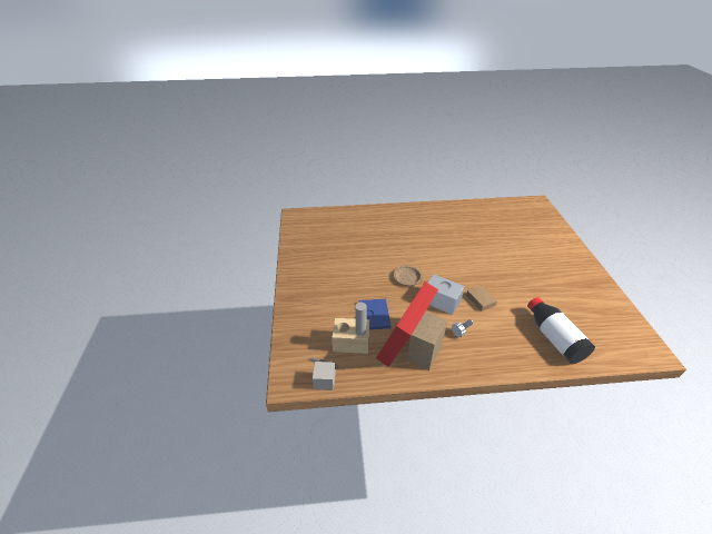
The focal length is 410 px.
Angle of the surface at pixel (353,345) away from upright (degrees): 0
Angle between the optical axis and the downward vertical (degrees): 48
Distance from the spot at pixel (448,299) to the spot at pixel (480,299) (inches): 3
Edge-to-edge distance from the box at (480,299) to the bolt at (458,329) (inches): 2
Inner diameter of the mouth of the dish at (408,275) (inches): 2
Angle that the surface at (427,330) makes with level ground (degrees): 0
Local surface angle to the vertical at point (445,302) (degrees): 1
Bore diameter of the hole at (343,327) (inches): 1
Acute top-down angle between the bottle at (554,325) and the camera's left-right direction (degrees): 70
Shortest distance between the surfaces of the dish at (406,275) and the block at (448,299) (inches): 1
